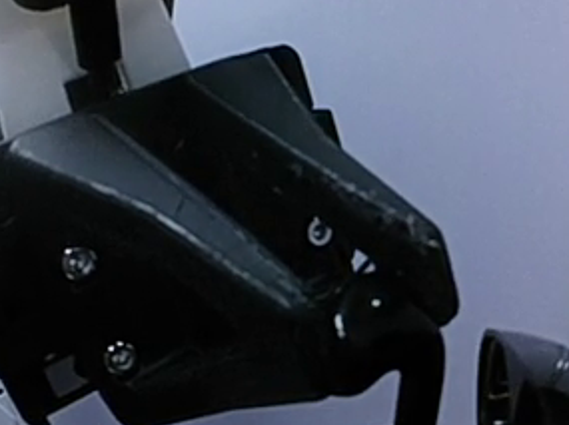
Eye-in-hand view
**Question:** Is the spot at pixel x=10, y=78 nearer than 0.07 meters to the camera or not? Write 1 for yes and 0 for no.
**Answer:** 0

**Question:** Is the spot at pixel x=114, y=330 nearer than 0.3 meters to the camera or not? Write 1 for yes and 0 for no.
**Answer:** 1

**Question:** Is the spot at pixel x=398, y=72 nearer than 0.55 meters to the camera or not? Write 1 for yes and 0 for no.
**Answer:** 0

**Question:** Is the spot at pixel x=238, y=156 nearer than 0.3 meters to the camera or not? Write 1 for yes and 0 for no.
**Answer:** 1

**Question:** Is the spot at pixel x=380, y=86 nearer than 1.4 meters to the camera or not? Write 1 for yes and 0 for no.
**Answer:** 1

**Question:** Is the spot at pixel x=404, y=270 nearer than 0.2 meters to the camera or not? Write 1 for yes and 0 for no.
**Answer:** 1

